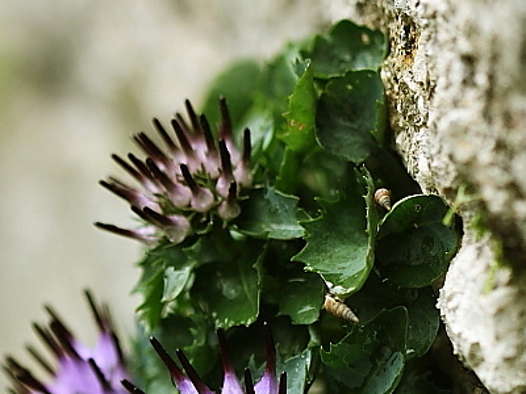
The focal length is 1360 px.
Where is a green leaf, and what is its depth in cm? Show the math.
Position in the image: (342, 238)
Edges: (333, 289), (358, 171)
Apparent size = √((358 − 333)² + (289 − 171)²) = 121 px
True size ≈ 2.6 cm
Distance = focal length × true size / apparent size = 1360 × 2.6 / 121 = 29.2 cm
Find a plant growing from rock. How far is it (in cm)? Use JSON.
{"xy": [270, 347], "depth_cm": 27.7}
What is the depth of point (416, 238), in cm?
28.3
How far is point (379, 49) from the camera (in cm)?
31.1
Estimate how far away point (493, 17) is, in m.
0.242
